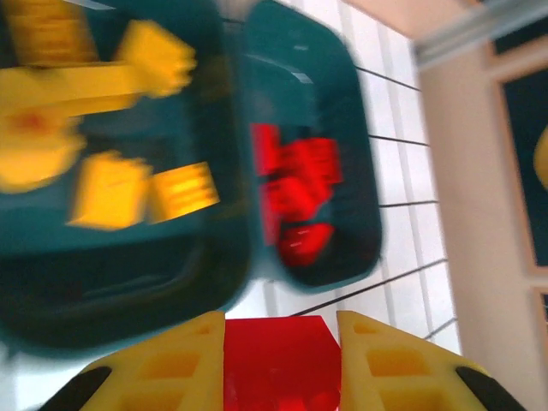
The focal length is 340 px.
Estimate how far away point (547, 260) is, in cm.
52.3
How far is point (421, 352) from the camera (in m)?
0.071
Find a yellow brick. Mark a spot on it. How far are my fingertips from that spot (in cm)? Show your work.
Where the fingertips would meet: at (277, 330), depth: about 9.4 cm
Yellow brick: at (111, 196), depth: about 20.8 cm
Forward = object depth - fingertip depth = 20.8 - 9.4 = 11.4 cm
Right of the fingertips: about -10.1 cm
Down from the fingertips: about -4.1 cm
Straight-line distance = sqrt(forward^2 + right^2 + down^2) = sqrt(11.4^2 + (-10.1)^2 + (-4.1)^2) = 15.8 cm
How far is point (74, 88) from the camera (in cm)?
20.3
